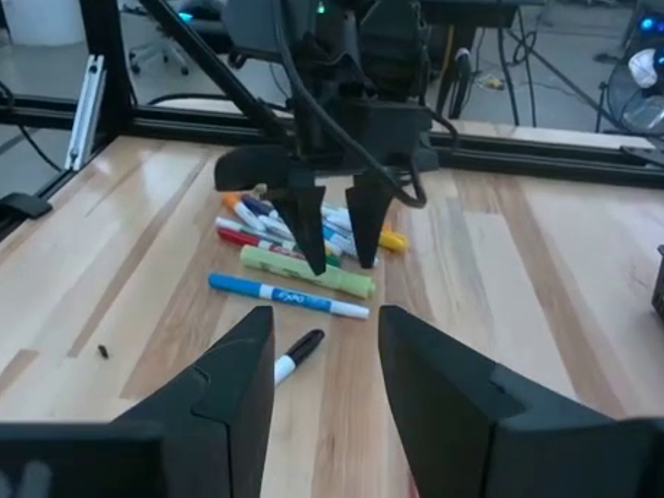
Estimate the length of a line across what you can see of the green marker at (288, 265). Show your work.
True size ≈ 12.0 cm
Opposite edges: (242, 253), (373, 289)
Apparent size = √((373 - 242)² + (289 - 253)²) = 136 px
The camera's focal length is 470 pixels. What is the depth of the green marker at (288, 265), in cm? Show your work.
Distance from the camera = focal length · true size / apparent size = 470 · 12.0 / 136 = 41.5 cm
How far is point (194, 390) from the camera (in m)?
0.066
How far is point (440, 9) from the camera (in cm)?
93.0
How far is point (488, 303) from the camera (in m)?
0.396
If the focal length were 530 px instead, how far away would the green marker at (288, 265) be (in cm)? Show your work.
Distance from the camera = focal length · true size / apparent size = 530 · 12.0 / 136 = 46.8 cm
